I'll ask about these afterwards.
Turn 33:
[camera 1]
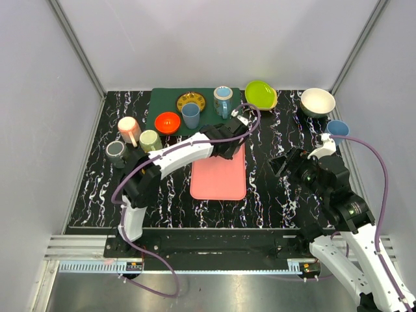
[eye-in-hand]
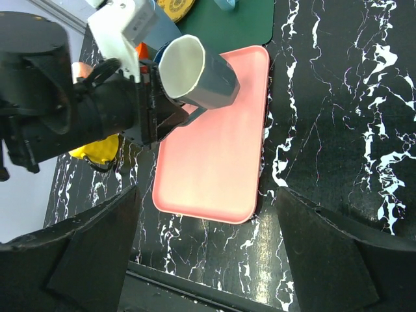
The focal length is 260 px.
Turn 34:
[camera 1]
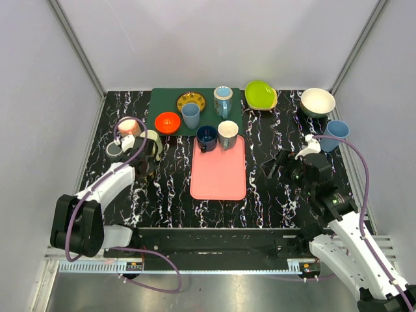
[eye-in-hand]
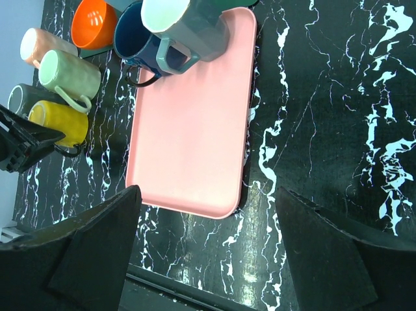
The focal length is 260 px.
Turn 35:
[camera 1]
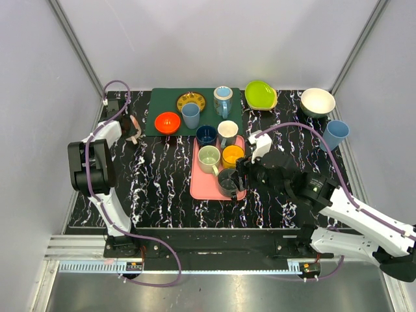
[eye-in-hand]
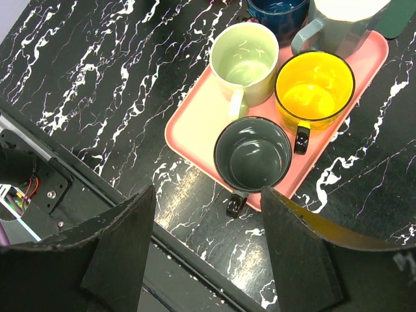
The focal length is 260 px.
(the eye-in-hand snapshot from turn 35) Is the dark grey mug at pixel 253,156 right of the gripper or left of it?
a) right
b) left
a)
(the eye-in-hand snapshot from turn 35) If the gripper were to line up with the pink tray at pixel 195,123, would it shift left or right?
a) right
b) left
b)
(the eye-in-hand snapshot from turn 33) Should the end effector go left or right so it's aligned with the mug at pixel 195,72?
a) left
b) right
a)
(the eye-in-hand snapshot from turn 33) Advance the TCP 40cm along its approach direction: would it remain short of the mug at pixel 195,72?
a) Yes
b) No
b)
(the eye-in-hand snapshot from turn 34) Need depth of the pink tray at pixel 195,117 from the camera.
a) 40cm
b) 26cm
a)
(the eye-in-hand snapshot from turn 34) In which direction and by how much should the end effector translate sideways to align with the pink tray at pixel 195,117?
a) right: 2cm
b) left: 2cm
b)
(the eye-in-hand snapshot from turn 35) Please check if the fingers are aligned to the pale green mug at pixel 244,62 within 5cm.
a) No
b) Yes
a)
